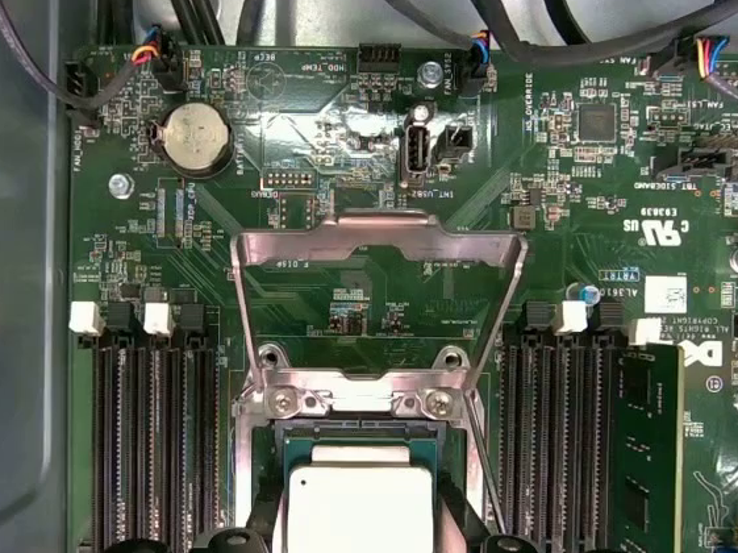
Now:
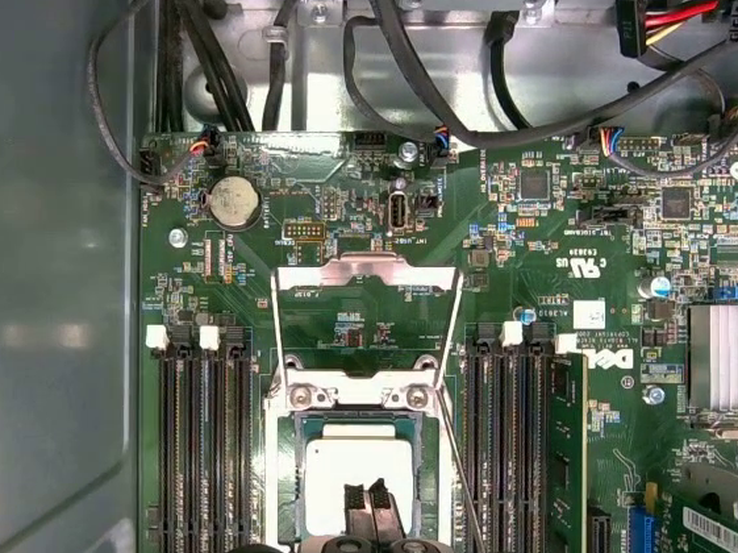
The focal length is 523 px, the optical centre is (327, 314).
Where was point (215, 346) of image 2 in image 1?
[165, 331]
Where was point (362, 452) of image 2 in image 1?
[365, 481]
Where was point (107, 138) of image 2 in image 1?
[4, 30]
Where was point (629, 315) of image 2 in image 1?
[718, 295]
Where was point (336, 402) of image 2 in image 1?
[330, 408]
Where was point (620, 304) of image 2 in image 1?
[706, 281]
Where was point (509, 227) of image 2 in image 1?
[562, 177]
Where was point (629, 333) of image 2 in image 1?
[717, 320]
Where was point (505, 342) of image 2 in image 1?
[562, 330]
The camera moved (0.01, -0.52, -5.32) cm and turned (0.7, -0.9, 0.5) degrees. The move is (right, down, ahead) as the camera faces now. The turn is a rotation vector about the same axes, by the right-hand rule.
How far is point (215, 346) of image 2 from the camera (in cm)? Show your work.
Match in image 1: (165, 331)
Lens distortion: small
With the camera's turn undone = (165, 331) rotated by (-0.7, 0.9, -0.5) degrees = (174, 339)
Shift in x = 174 - 215 = -41 px
Pixels from centre = 174 - 327 = -153 px
Depth = (focal length × move right - pixels from centre × move ahead) / shift = (523 × 0.01 - (-153) × (-5.32)) / (-41) = (5.23 - 813.96) / (-41) = -808.73 / (-41) = 19.7 cm
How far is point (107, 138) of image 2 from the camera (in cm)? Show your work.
Match in image 1: (4, 30)
Lens distortion: small
With the camera's turn undone = (4, 30) rotated by (-0.7, 0.9, -0.5) degrees = (15, 44)
Shift in y = 44 - 138 = -94 px
Pixels from centre = 44 - 314 = -270 px
Depth = (focal length × move down - pixels from centre × move ahead) / shift = (523 × (-0.52) - (-270) × (-5.32)) / (-94) = (-271.96 - 1436.4) / (-94) = -1708.36 / (-94) = 18.2 cm
